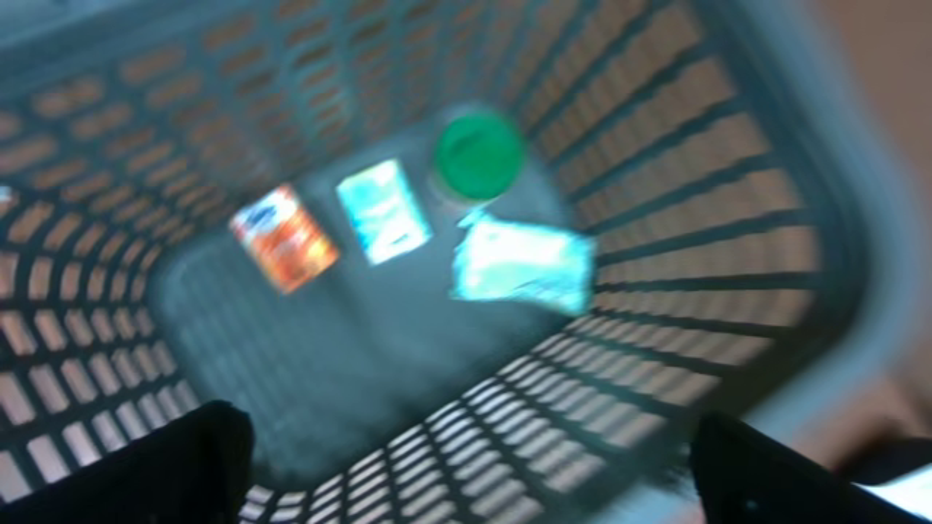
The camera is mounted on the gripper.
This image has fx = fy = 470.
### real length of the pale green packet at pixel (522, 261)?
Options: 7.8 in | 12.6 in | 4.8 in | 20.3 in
4.8 in

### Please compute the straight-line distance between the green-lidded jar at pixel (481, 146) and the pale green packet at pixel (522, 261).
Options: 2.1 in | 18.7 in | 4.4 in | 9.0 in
4.4 in

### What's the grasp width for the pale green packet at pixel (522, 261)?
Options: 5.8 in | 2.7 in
2.7 in

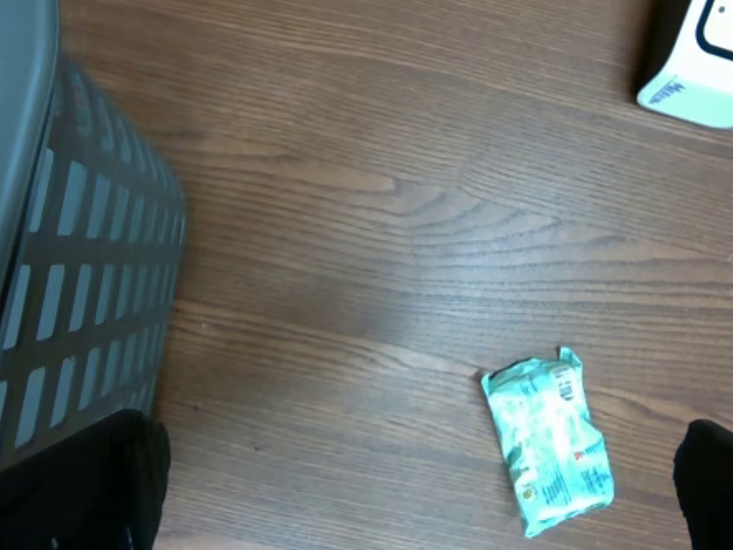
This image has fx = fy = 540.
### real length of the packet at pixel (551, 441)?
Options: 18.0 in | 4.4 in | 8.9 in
4.4 in

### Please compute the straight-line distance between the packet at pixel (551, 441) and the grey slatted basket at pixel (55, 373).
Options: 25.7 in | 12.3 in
12.3 in

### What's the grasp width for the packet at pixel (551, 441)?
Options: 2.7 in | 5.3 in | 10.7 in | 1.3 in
2.7 in

